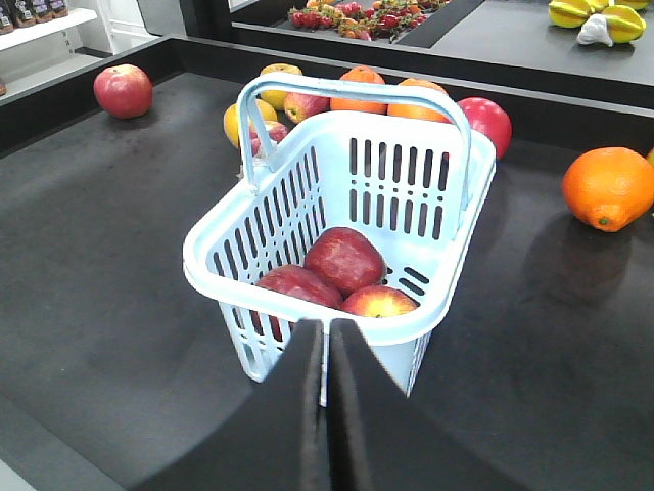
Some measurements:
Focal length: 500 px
Prompt: Find the depth of the raised handle at column 353, row 93. [mm]
Response: Approximately 358 mm

Prompt: Find the depth of point column 284, row 288. [mm]
Response: Approximately 442 mm

Prompt: Find the depth of point column 101, row 113. [mm]
Response: Approximately 952 mm

